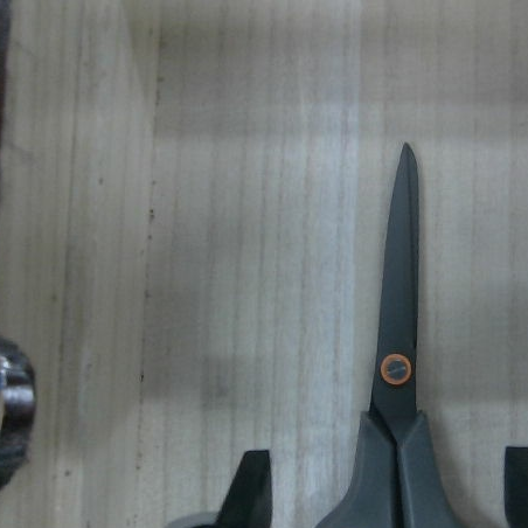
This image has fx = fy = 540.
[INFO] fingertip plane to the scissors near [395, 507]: 0.8 in
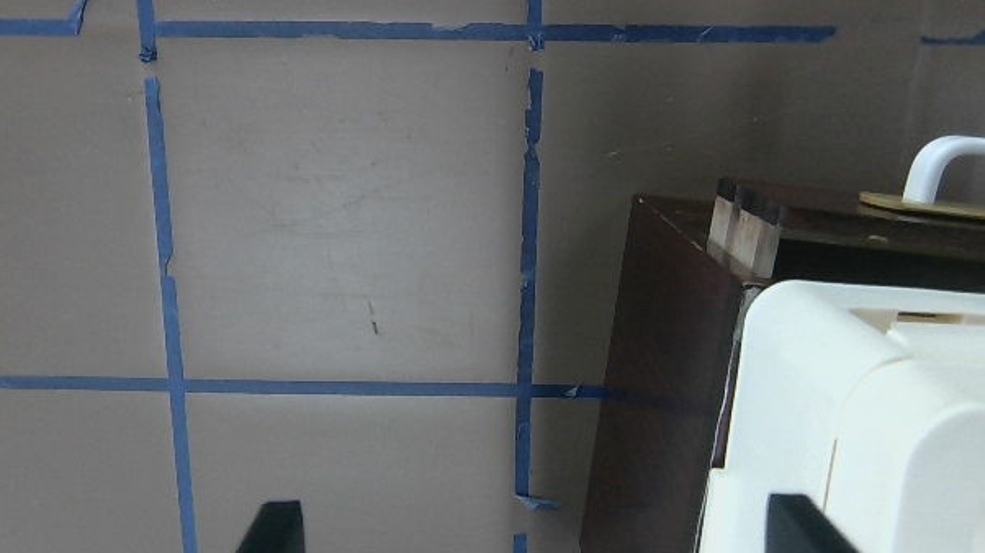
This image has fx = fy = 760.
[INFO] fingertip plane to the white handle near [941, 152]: 8.3 in
